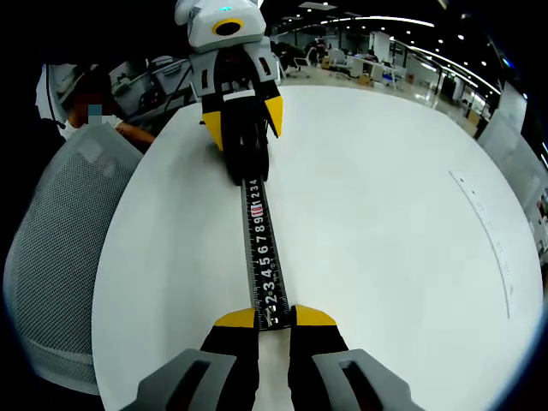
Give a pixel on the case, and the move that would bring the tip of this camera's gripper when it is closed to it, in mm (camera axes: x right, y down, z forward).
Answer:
[246, 145], offset (-35, -137, 48)

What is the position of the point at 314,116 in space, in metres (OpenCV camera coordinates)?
(0.073, -0.195, 0.301)

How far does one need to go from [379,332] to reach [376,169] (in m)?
0.195

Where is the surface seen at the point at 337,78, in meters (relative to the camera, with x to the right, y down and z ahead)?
(1.316, -3.013, 2.880)

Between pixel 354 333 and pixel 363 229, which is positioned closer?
pixel 354 333

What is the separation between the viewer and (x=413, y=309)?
0.112 metres

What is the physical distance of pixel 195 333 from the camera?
11.5 centimetres

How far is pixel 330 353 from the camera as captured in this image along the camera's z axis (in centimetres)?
5.6

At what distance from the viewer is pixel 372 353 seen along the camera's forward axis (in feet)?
0.323

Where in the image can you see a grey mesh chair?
[60, 247]

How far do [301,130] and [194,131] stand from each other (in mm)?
208

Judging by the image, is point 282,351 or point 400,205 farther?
point 400,205

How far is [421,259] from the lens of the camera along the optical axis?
0.450 ft

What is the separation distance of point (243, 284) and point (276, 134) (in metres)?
0.166

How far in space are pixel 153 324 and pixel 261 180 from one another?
0.182 metres

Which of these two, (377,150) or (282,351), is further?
(377,150)

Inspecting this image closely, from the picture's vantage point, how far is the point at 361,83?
2.770 m

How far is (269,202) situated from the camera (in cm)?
18.5

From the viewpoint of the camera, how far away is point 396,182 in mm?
196
